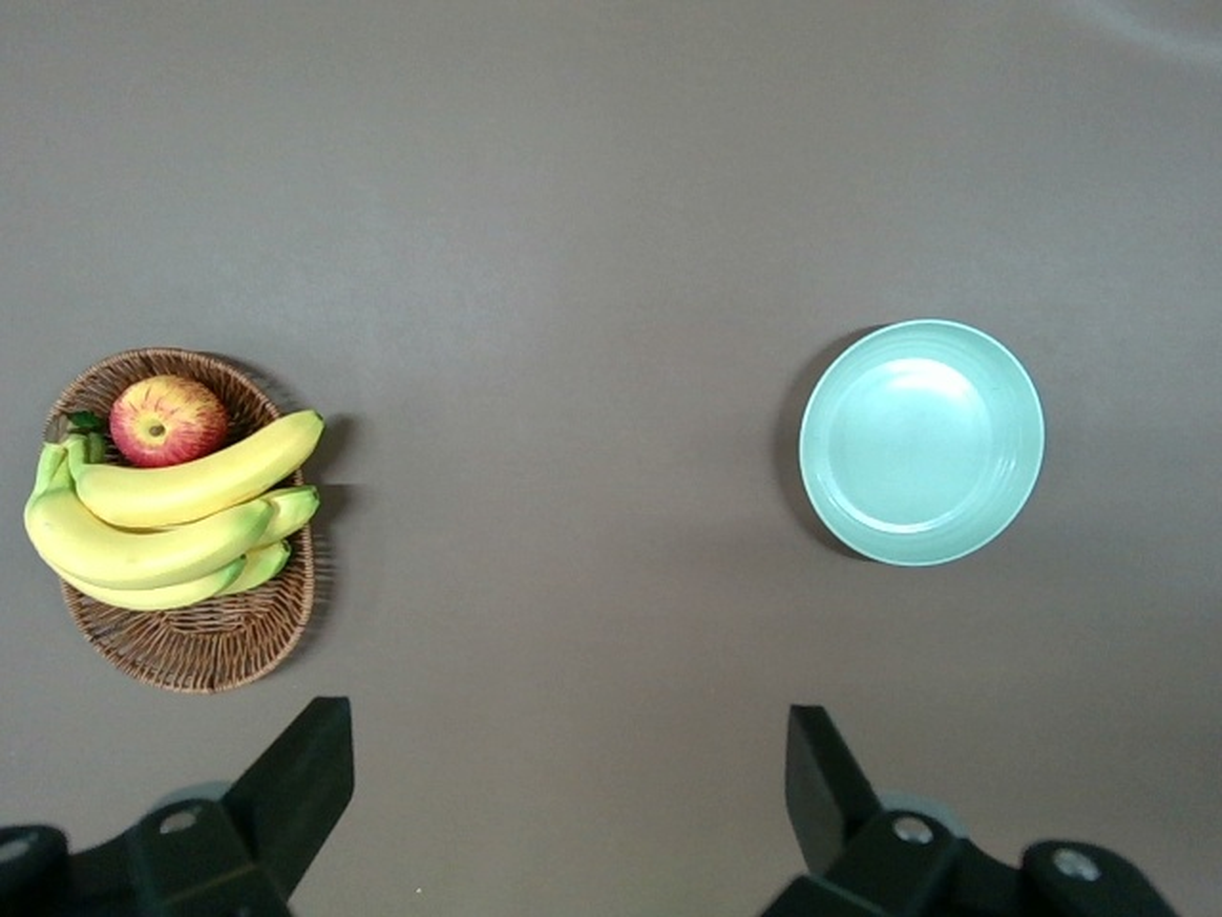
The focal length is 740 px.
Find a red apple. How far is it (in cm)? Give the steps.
Location: (167, 419)
Edges: (158, 375), (176, 463)
Size in pixels = sqrt((176 - 158)**2 + (463 - 375)**2) = 90 px
Physical size ~ 6.5 cm
Depth = focal length * physical size / size in pixels = 740 * 6.5 / 90 = 53.4 cm
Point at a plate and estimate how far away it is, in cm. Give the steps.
Location: (923, 421)
Edges: (921, 319), (921, 564)
Size in pixels = 564 - 319 = 245 px
Physical size ~ 19.8 cm
Depth = focal length * physical size / size in pixels = 740 * 19.8 / 245 = 59.8 cm
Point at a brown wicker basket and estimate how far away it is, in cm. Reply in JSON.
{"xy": [218, 644], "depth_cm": 61.5}
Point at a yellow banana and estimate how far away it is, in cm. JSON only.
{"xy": [134, 497], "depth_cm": 51.8}
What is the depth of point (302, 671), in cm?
63.4
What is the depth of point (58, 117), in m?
0.565
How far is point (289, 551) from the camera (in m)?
0.584
